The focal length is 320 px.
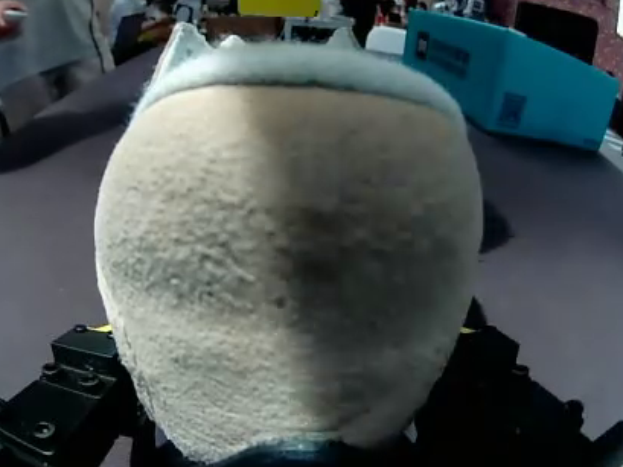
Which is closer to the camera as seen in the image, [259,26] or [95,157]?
[95,157]

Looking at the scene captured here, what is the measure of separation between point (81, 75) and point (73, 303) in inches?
35.41

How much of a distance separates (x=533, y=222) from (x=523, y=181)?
0.245ft

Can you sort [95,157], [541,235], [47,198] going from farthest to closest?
[95,157]
[541,235]
[47,198]

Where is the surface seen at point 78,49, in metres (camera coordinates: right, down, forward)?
(-0.657, -0.505, 0.614)

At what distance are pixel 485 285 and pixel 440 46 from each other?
451mm

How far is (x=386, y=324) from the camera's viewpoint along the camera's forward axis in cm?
5.5

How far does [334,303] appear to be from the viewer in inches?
2.07

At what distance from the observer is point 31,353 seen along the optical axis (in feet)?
0.336

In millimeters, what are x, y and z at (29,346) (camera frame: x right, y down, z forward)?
(-135, 62, 105)

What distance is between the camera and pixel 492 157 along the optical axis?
1.014 feet

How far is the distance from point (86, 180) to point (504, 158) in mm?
420

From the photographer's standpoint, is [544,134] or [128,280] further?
[544,134]

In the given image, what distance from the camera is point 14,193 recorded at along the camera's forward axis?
187 millimetres

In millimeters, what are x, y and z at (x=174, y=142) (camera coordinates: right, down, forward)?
(-23, -15, 49)

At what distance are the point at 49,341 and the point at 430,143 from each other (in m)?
0.173

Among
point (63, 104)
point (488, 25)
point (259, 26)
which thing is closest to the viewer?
point (488, 25)

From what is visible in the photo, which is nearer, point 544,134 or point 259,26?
point 544,134

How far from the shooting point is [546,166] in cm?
31.2

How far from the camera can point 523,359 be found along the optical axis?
13.1cm

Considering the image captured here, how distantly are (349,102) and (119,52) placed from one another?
2.001 meters

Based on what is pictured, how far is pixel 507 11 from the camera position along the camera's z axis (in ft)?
12.284

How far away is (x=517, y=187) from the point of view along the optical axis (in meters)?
0.263
